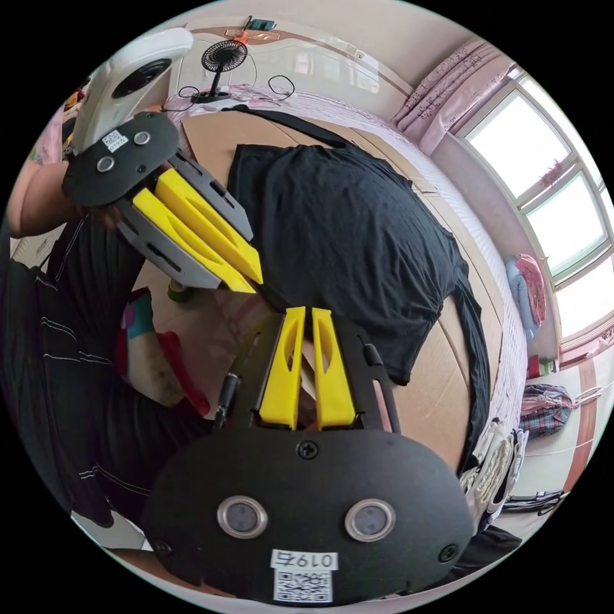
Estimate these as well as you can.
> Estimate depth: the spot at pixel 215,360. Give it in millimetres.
1043 millimetres or so.
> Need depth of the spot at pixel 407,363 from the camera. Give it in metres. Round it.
I'd estimate 0.35 metres.
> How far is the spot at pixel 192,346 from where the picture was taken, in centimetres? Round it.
I'd estimate 102 centimetres.
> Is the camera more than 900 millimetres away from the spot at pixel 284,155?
no
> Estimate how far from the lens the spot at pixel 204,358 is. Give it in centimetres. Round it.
The depth is 102 centimetres.
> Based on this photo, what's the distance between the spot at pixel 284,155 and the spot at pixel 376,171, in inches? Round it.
18 inches
